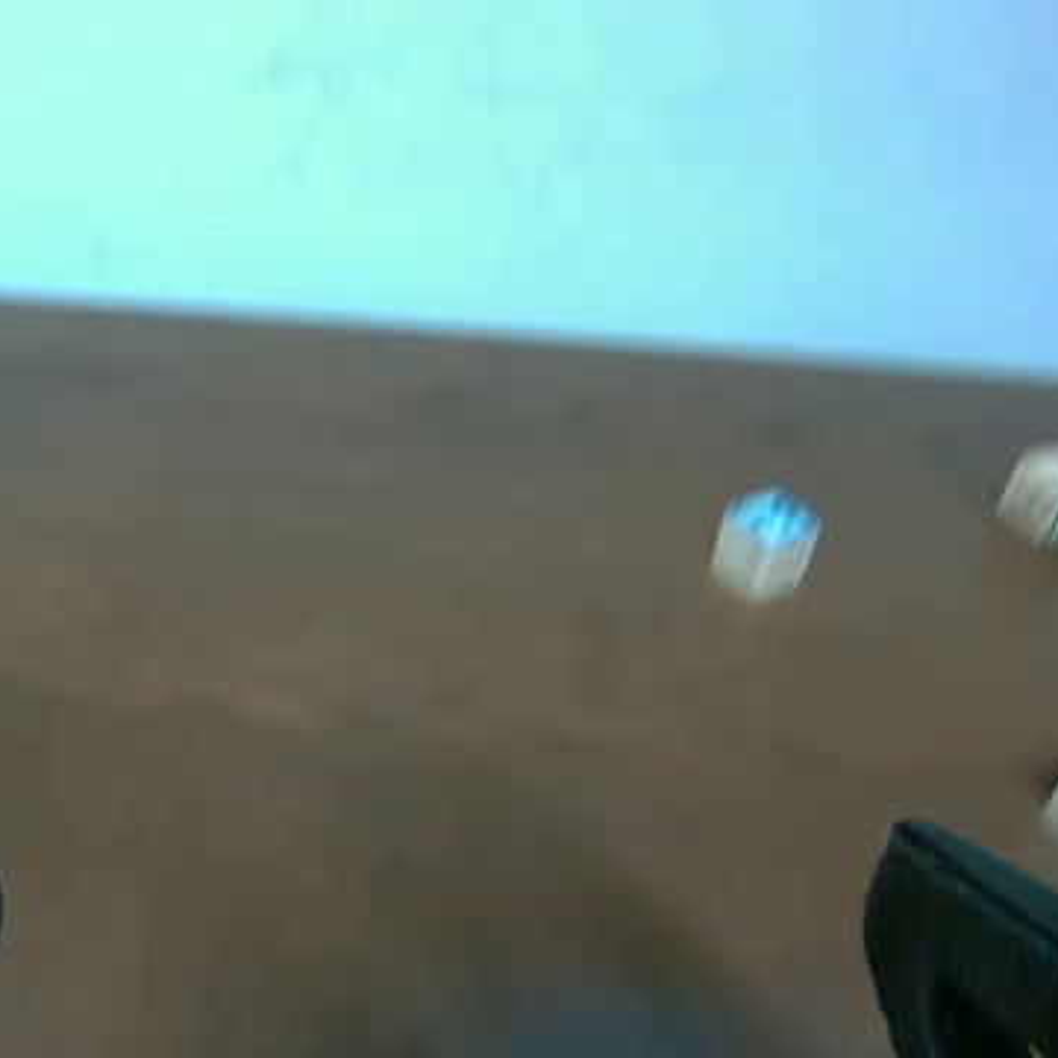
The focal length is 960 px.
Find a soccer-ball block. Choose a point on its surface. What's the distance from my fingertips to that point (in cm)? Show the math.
Where the fingertips would meet: pixel (414, 868), depth: about 9.5 cm
Soccer-ball block: pixel (765, 533), depth: about 40.9 cm
Forward = object depth - fingertip depth = 40.9 - 9.5 = 31.4 cm
Right of the fingertips: about 14.7 cm
Down from the fingertips: about -3.2 cm
Straight-line distance = sqrt(forward^2 + right^2 + down^2) = sqrt(31.4^2 + 14.7^2 + (-3.2)^2) = 34.8 cm
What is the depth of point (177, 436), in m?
0.513
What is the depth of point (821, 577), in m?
0.434
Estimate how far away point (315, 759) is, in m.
0.339
